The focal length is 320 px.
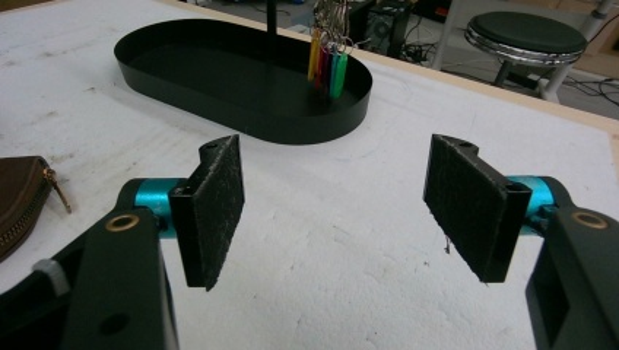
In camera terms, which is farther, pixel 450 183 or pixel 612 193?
pixel 612 193

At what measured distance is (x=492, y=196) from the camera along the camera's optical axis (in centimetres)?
7.6

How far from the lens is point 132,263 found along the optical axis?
0.192ft

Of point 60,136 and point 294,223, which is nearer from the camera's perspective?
point 294,223

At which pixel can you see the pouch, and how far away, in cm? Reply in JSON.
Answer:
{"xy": [18, 197], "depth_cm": 19.6}

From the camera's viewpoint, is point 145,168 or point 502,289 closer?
point 502,289

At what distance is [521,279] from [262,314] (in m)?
0.161

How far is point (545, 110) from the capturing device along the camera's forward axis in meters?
0.358

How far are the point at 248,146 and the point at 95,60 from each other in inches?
10.25

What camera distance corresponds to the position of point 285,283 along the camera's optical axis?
0.620 feet

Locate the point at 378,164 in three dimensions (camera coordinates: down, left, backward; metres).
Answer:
(-0.009, -0.059, -0.270)

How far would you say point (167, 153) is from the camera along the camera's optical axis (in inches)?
10.52

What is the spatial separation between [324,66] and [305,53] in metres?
0.087

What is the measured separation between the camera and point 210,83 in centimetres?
35.2

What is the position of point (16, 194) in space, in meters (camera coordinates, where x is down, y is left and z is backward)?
(0.013, 0.183, -0.197)

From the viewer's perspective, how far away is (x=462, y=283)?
0.194 meters

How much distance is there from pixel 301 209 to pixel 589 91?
7.025 feet

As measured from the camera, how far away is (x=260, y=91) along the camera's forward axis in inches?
13.66
